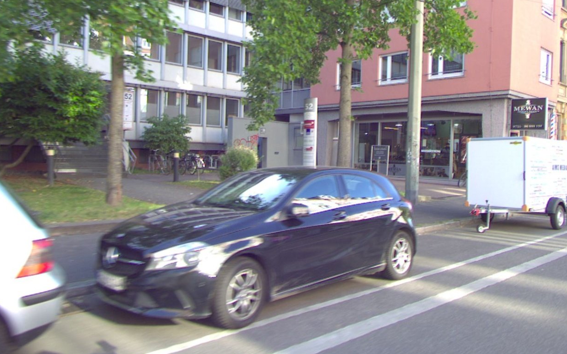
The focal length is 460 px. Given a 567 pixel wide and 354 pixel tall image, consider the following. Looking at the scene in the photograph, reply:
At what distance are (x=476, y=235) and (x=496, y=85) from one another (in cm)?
1186

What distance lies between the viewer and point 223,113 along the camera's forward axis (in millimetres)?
28176

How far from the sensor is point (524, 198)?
10338mm

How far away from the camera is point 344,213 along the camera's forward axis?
5.16 m

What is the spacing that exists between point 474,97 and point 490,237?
12498mm

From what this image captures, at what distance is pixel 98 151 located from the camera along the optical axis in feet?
62.5

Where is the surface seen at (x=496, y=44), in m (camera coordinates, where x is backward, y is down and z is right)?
(-19.36, -5.31, 8.76)

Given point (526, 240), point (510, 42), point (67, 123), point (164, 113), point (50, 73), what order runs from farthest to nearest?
1. point (164, 113)
2. point (510, 42)
3. point (67, 123)
4. point (50, 73)
5. point (526, 240)

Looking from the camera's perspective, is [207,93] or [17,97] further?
[207,93]

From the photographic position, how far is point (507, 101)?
63.8 ft

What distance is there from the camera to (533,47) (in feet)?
66.5

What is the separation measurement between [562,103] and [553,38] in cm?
357

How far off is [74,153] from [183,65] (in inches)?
390

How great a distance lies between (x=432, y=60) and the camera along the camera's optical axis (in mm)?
21497

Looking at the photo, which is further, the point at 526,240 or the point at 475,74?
the point at 475,74

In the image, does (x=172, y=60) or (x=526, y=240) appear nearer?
(x=526, y=240)

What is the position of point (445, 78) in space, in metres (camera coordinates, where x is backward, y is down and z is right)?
(-20.99, -4.27, 7.26)

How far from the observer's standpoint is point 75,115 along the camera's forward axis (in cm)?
1462

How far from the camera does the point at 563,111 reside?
81.9ft

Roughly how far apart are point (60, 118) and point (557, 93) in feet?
71.9

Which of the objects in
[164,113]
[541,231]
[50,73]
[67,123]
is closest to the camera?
[541,231]

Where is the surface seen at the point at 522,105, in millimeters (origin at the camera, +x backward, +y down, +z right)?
(-19232, -2815, 9685)

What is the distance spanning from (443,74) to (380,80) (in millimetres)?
2999
